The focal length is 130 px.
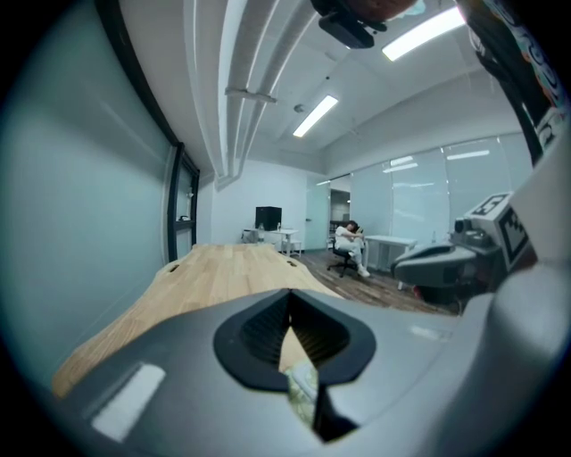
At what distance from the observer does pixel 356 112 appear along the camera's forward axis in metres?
2.40

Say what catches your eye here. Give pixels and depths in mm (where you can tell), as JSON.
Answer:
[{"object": "pack", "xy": [303, 385]}, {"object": "table", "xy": [214, 277], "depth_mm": 558}]

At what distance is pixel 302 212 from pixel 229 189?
7.225 feet

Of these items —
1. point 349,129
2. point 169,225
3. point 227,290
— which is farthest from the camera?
point 349,129

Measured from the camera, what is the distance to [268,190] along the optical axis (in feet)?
11.97

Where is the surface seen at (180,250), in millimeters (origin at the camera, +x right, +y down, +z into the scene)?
(-1486, 377, 1576)

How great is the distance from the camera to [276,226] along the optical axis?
9.436ft

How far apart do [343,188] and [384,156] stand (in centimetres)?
171.1

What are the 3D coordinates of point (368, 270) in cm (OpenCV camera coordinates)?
(182.7, 104.3, 265.5)

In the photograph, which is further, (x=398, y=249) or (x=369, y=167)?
(x=369, y=167)

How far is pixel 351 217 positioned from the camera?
11.842ft

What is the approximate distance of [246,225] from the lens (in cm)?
340.2

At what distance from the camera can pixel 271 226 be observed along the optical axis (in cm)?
278.6

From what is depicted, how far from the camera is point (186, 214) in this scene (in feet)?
6.10

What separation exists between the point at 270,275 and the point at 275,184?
337.8 centimetres

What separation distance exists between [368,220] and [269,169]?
2.99m

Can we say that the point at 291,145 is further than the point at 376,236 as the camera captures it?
Yes

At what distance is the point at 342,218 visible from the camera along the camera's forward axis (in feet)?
14.43
